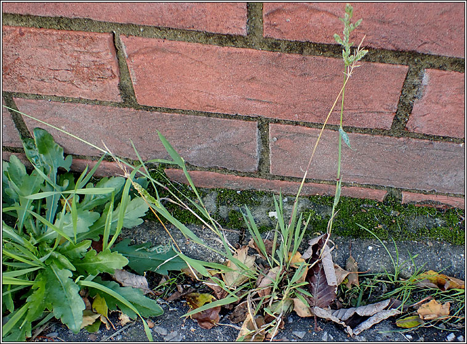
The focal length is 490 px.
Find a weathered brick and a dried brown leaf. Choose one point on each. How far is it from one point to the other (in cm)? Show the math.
Weathered brick: pixel (260, 83), depth ~ 37.9 cm
Dried brown leaf: pixel (360, 315), depth ~ 39.3 cm
Difference in the image plane ~ 19.9 cm
Depth difference = 39.3 - 37.9 = 1.4 cm
Total distance = sqrt(difference in the image plane**2 + depth difference**2) = sqrt(19.9**2 + 1.4**2) = 19.9 cm
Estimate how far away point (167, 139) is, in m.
0.42
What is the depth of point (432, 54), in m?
0.35
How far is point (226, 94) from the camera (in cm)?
38.9
